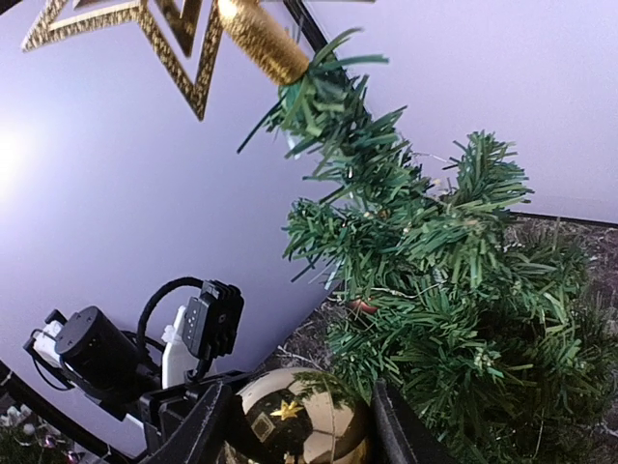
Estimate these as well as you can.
> How much distance separates the camera from the spot at column 512, row 439? Reply in plain English.
From the lens, the spot at column 512, row 439 is about 0.119 m away.
> Given 1 m, is the spot at column 15, row 314 nearer the camera than that? Answer yes or no.
Yes.
> Would the spot at column 146, row 215 be more than 0.4 m from the camera in this shot? Answer yes or no.
Yes.
